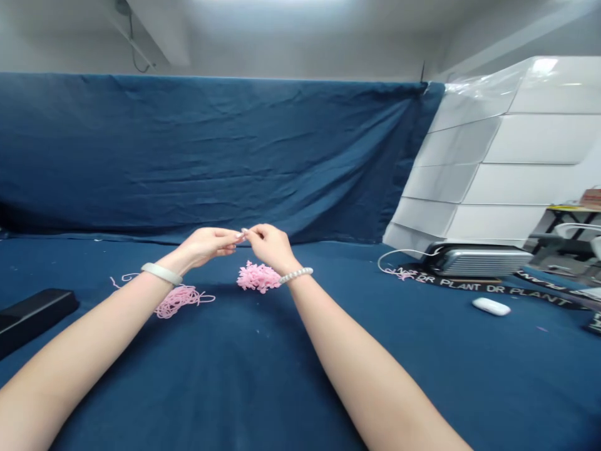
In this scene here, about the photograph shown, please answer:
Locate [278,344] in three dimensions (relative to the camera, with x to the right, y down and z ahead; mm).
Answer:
(-34, 245, 307)

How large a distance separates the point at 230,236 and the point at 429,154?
0.697m

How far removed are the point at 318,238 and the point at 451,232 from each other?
0.373 m

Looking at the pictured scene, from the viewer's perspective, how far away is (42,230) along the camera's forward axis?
0.492 m

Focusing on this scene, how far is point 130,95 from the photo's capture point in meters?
0.438

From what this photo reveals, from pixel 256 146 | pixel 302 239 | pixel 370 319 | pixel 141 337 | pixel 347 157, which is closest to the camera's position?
pixel 141 337

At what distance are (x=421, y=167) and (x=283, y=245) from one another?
2.097 ft

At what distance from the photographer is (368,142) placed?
26.67 inches

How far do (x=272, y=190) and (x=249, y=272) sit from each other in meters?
0.373

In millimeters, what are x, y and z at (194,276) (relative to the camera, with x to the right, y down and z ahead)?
(-255, 168, 437)

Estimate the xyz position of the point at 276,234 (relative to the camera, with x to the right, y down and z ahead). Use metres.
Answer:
(-0.040, 0.021, 0.327)

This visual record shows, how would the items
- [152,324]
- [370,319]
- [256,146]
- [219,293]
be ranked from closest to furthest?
[152,324], [219,293], [370,319], [256,146]

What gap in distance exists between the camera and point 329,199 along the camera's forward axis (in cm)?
73.2

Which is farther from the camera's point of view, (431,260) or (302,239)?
(302,239)

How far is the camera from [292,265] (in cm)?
31.1

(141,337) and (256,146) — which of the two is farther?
(256,146)

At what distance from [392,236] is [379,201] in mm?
190

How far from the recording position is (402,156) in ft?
2.429

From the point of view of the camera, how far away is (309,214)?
0.734 m

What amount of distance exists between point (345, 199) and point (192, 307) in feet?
2.117

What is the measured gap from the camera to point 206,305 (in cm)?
35.5

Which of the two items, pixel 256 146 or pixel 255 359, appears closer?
pixel 255 359

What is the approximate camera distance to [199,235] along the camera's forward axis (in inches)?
11.88
